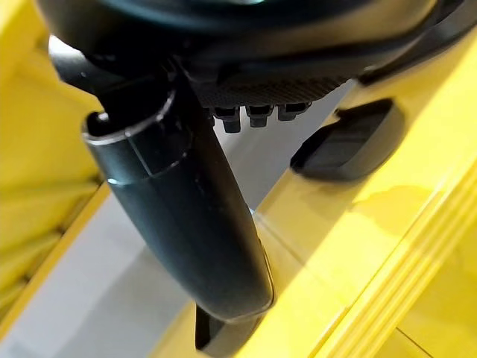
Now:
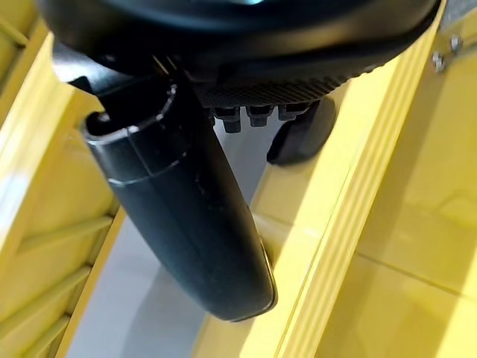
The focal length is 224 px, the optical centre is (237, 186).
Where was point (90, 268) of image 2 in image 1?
[60, 235]
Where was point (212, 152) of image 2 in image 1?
on the gripper
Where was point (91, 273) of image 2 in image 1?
[61, 240]
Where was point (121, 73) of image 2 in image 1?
on the gripper
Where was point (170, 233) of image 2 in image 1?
on the gripper
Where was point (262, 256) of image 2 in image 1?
on the gripper
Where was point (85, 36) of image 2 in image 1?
on the gripper
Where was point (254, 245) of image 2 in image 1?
on the gripper
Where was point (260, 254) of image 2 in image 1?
on the gripper
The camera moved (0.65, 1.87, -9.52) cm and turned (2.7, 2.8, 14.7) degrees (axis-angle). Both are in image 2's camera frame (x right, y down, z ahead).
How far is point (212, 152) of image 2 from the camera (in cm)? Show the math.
Match in image 1: it moves with the camera, so can't triangulate
Depth by eye ~ 6.3 cm
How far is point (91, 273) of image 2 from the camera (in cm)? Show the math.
Match in image 1: (61, 240)
Lens distortion: small
Corrected for the turn = (61, 240) rotated by (-2.7, -2.8, -14.7) degrees = (62, 301)
Disparity in x = 62 - 91 = -29 px
Pixels from centre = 62 - 237 = -175 px
Depth = (focal length * move right - pixels from centre * move ahead) / disparity = (224 * 0.65 - (-175) * (-9.52)) / (-29) = (145.6 - 1666) / (-29) = -1520.4 / (-29) = 52.4 cm
